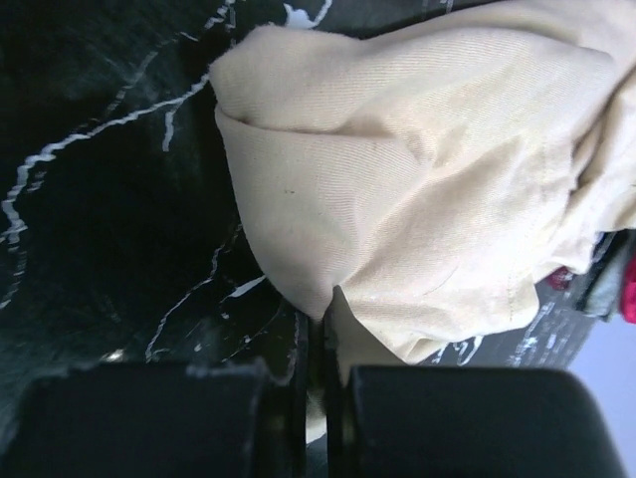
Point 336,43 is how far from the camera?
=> 10.5 centimeters or so.
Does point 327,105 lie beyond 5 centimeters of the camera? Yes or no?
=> yes
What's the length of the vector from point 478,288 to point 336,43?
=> approx 13.9 centimeters
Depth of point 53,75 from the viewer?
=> The depth is 8.4 centimeters.
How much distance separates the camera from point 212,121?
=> Looks like 10.9 centimeters.
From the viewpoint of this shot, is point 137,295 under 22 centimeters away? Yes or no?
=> yes
